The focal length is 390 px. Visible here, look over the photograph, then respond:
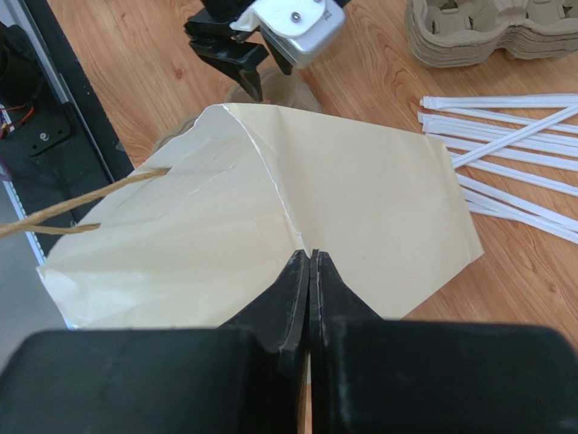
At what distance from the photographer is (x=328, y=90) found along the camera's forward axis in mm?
516

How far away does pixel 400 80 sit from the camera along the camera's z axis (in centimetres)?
50.5

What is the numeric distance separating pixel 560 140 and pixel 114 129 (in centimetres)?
58.6

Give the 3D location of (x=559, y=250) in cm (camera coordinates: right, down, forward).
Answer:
(32.5, 4.0, 44.5)

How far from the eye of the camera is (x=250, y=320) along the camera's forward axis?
8.3cm

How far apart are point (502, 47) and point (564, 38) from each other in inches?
2.50

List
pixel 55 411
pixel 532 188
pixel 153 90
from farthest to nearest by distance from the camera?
pixel 153 90, pixel 532 188, pixel 55 411

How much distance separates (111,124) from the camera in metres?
0.549

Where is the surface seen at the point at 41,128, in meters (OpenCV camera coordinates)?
(-0.342, -0.122, 0.552)

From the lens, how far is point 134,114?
54.8 cm

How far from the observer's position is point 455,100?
19.18 inches

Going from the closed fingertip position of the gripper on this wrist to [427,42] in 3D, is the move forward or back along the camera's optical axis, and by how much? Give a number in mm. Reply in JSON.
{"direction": "forward", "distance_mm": 273}

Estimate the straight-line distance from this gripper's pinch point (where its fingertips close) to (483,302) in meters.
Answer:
0.383

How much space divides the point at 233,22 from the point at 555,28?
0.351m

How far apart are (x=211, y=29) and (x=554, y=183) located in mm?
428

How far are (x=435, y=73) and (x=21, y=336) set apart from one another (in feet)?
2.082

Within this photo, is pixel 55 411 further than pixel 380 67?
No

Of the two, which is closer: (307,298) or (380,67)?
(307,298)

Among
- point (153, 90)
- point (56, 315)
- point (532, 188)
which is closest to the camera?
point (532, 188)

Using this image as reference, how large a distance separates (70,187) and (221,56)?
0.338 m

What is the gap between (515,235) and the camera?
0.455 meters

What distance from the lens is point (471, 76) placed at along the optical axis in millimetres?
493

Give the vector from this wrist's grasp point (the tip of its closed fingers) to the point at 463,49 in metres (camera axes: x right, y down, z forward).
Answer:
(0.187, -0.203, 0.268)

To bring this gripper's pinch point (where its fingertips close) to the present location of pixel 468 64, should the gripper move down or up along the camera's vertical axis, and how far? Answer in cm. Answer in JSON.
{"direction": "up", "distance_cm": 20.0}

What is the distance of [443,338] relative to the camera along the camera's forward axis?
0.108ft

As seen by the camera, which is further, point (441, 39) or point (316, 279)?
point (441, 39)

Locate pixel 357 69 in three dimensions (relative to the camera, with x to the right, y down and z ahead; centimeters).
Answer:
(9.3, -19.9, 51.5)
